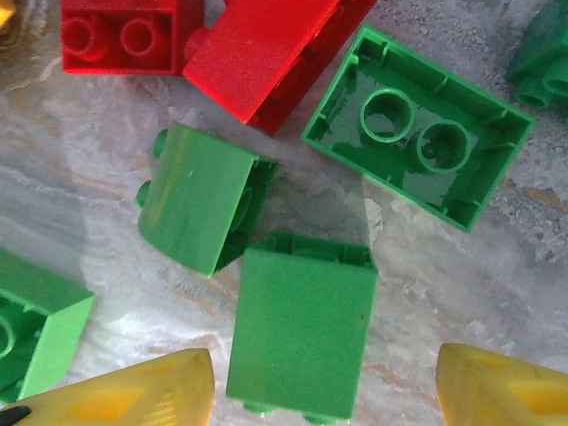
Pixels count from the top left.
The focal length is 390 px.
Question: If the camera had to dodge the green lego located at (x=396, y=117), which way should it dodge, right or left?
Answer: Left.

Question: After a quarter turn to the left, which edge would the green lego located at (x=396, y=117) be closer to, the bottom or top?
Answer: Top.

